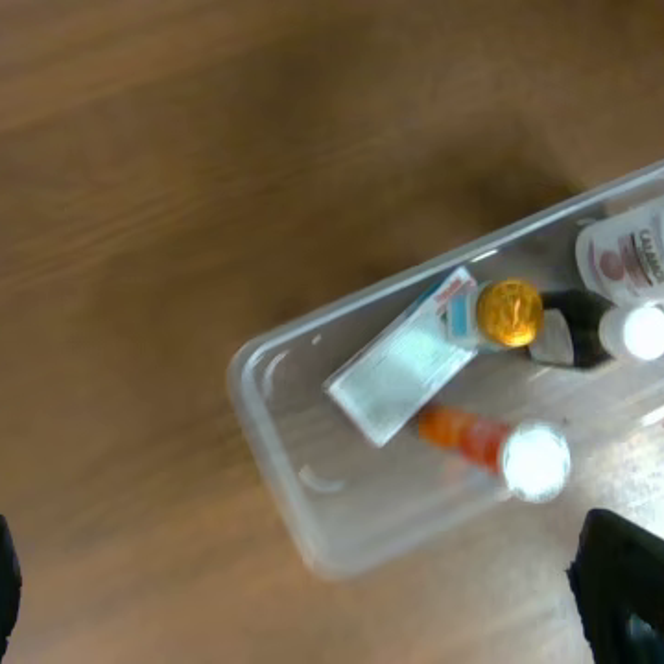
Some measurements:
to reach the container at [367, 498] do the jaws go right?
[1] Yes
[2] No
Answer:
[1] Yes
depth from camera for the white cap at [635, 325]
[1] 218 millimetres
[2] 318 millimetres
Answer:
[2] 318 millimetres
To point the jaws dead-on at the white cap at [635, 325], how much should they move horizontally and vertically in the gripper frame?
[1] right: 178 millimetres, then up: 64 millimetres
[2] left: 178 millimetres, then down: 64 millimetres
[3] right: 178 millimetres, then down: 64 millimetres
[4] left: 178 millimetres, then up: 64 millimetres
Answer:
[3] right: 178 millimetres, then down: 64 millimetres
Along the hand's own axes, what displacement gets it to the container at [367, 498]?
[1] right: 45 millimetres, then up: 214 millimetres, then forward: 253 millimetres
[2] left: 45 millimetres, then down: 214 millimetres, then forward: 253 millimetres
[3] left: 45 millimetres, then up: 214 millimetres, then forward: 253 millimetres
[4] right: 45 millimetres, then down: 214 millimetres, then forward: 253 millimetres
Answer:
[4] right: 45 millimetres, then down: 214 millimetres, then forward: 253 millimetres
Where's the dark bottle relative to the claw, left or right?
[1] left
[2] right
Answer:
[2] right
